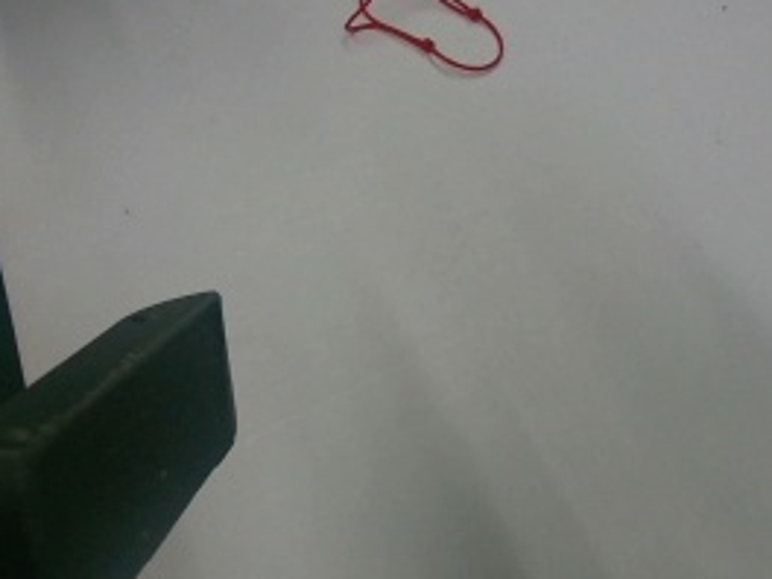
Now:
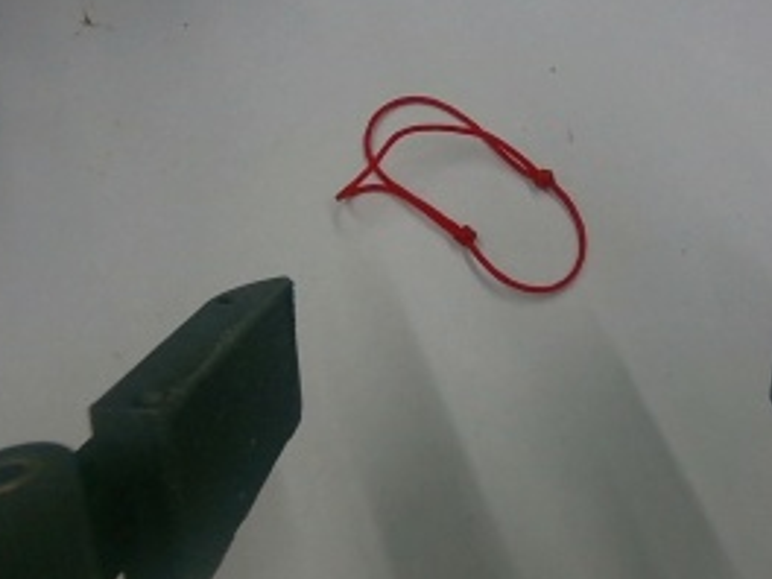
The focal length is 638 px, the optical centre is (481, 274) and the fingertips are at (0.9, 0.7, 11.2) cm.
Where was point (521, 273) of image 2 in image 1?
[464, 58]
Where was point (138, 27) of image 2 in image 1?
out of view
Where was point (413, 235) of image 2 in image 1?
[394, 50]
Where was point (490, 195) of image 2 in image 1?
[442, 25]
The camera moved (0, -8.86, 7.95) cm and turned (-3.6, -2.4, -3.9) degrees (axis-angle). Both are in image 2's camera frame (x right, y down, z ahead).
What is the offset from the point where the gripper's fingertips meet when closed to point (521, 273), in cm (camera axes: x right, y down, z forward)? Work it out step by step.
In image 1: (464, 58)
Lens distortion: small
With the camera's turn undone = (464, 58) rotated by (3.6, 2.4, 3.9) degrees = (507, 12)
Shift in y = 12 - 273 = -261 px
Pixels from centre = 12 - 274 = -262 px
Depth = (focal length × move down - pixels from centre × move ahead) / shift = (638 × (-8.86) - (-262) × 7.95) / (-261) = (-5652.68 - (-2082.9)) / (-261) = -3569.78 / (-261) = 13.7 cm
Right of the camera = (x - centre x) × depth / focal length = (521 - 481) × 13.7 / 638 = 0.9 cm
Down from the camera = (y - centre y) × depth / focal length = (273 - 274) × 13.7 / 638 = 0.0 cm
From the fingertips = (right, down, depth) - fingertips = (0.9, 0.0, 13.7) - (0.9, 0.7, 11.2) = (0.0, -0.7, 2.5) cm
Is that point where the fingertips would close? no
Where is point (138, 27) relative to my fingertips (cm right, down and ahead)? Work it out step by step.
In image 1: out of view, so can't triangulate
Depth ≈ 17.5 cm
Right of the camera = (x - centre x) × depth / focal length = (138 - 481) × 17.5 / 638 = -9.4 cm
Down from the camera = (y - centre y) × depth / focal length = (27 - 274) × 17.5 / 638 = -6.8 cm
From the fingertips = (right, down, depth) - fingertips = (-9.4, -6.8, 17.5) - (0.9, 0.7, 11.2) = (-10.3, -7.5, 6.3) cm
Is that point where the fingertips would close? no
